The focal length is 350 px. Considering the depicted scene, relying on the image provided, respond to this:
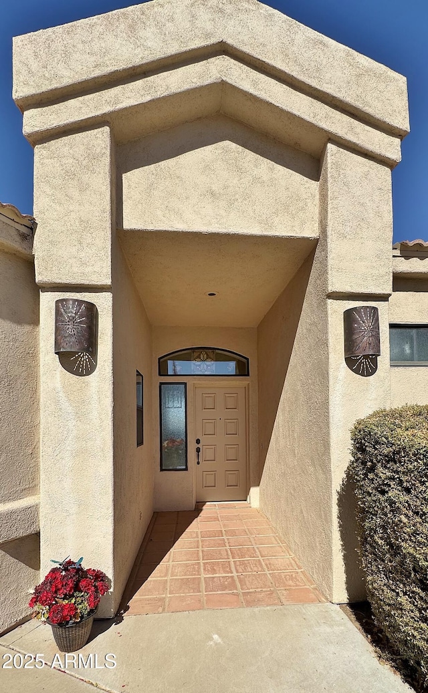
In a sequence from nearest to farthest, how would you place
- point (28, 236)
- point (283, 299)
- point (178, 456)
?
point (28, 236), point (283, 299), point (178, 456)

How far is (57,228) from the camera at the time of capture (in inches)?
132

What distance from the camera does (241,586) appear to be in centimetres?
382

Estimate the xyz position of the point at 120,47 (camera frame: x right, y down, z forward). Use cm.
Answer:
(-91, -292, 338)

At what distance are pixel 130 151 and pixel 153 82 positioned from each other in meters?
0.67

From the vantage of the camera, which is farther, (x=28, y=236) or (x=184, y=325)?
(x=184, y=325)

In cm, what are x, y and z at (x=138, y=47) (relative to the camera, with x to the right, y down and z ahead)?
(-74, -294, 340)

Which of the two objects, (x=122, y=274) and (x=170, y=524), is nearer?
(x=122, y=274)

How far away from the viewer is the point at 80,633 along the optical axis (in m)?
2.87

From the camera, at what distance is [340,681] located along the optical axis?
258 cm

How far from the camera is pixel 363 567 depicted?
3.10m

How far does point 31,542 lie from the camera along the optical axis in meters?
3.31

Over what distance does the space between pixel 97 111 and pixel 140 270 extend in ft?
5.68

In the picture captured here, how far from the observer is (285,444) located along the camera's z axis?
509 centimetres

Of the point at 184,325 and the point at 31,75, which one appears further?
the point at 184,325

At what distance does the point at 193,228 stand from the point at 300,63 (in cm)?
201

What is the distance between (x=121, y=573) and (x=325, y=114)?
5.25 meters

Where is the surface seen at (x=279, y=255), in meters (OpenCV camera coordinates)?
(0.81, -1.12, 4.26)

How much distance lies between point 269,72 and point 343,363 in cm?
315

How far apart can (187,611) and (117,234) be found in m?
3.88

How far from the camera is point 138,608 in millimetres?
3434

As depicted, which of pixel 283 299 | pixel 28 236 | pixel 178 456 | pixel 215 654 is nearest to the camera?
pixel 215 654

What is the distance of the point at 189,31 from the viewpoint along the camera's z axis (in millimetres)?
3467
